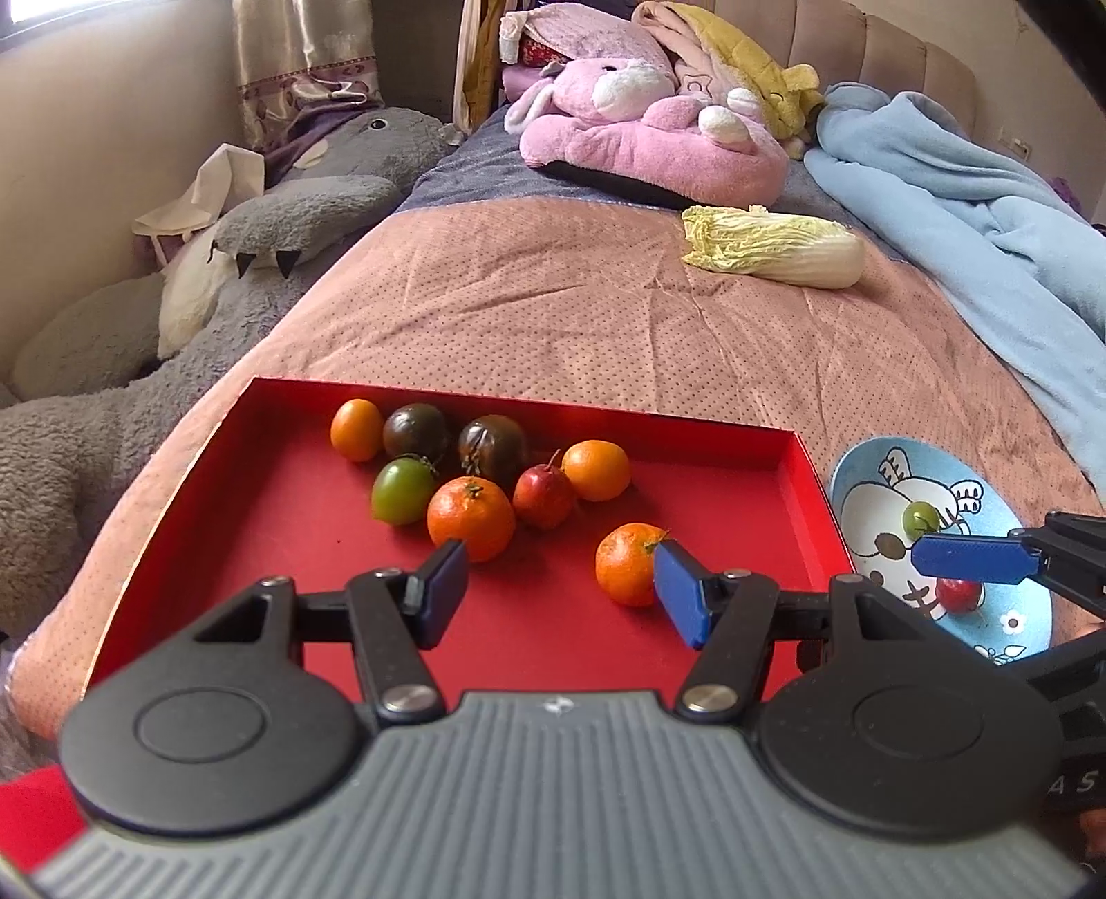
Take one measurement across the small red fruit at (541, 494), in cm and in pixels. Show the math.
Real span ≈ 3.1 cm
Edges: (528, 468), (557, 524)
Span in pixels = √((557 - 528)² + (524 - 468)²) = 63 px
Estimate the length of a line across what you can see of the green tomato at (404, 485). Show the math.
Real span ≈ 3.5 cm
Edges: (388, 523), (417, 458)
Span in pixels = √((417 - 388)² + (523 - 458)²) = 71 px
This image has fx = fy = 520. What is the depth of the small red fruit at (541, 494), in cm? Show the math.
Distance from the camera = focal length · real span / span in pixels = 520 · 3.1 / 63 = 25.6 cm
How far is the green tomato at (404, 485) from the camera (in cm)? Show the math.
Distance from the camera = focal length · real span / span in pixels = 520 · 3.5 / 71 = 25.6 cm
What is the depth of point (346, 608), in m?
0.090
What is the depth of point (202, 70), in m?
0.833
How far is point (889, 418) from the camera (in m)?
0.358
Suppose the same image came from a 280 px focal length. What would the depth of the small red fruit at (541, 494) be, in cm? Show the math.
Distance from the camera = focal length · real span / span in pixels = 280 · 3.1 / 63 = 13.8 cm
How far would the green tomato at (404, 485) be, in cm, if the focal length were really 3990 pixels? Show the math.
Distance from the camera = focal length · real span / span in pixels = 3990 · 3.5 / 71 = 196.7 cm
